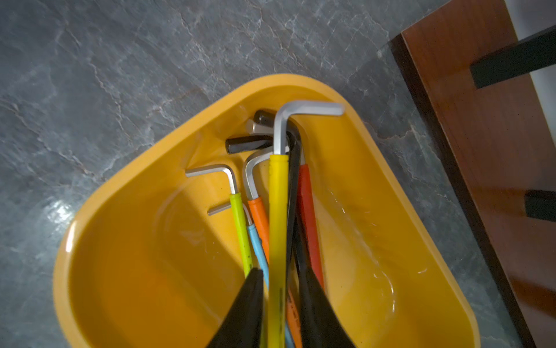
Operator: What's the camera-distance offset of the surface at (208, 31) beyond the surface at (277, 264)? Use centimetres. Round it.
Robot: 7 cm
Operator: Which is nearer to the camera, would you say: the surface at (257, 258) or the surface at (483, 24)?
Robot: The surface at (257, 258)
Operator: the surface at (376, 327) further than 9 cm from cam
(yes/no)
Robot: Yes
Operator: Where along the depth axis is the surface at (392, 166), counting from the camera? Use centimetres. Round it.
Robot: 19 cm
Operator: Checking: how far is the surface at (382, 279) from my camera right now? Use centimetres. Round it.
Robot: 19 cm
